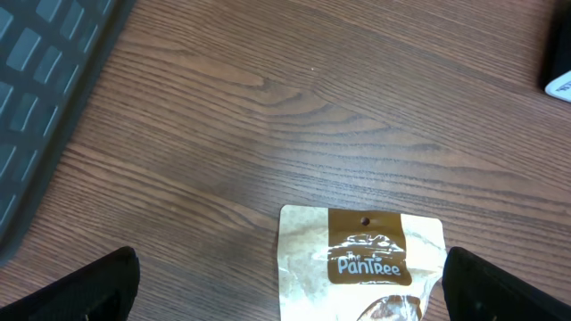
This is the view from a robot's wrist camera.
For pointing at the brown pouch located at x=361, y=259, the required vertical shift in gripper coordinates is down.
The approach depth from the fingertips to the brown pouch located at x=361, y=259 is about 11.4 centimetres.
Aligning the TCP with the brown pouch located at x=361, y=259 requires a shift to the right.
